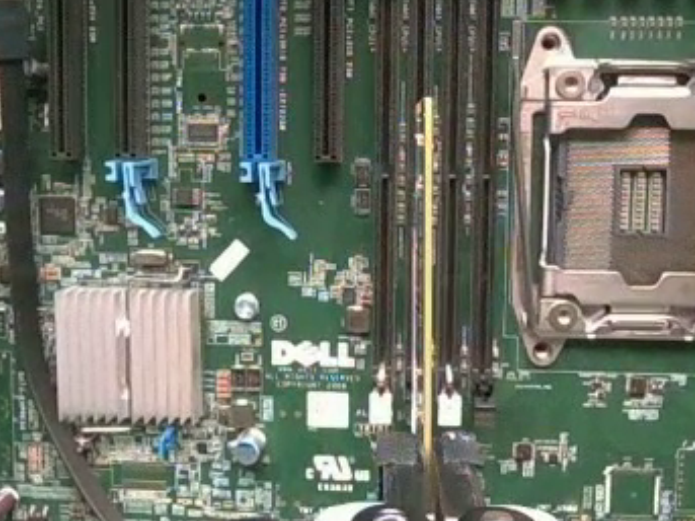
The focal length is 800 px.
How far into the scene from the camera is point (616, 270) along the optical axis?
0.792 ft

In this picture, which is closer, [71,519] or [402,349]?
[402,349]

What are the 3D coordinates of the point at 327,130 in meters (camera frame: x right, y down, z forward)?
(-0.006, -0.040, 0.242)

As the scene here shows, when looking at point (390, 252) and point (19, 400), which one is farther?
point (19, 400)

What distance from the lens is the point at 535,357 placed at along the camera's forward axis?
24.9 cm

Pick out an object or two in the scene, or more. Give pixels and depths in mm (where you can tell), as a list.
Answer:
- ram [426,303]
- shiny square metal chip socket [639,189]: 238 mm

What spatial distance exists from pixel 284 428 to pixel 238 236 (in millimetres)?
64

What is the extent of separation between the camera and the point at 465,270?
246 millimetres

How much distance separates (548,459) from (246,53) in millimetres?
157

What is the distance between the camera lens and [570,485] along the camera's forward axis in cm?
25.6

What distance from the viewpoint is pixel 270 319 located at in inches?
10.08

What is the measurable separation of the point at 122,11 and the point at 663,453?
0.22m

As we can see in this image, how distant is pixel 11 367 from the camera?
0.27 metres

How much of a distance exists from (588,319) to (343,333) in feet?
0.25

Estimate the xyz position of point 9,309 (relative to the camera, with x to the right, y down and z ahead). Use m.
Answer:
(-0.110, 0.016, 0.263)

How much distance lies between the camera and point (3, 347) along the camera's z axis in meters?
0.27

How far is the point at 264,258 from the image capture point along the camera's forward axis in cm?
25.3
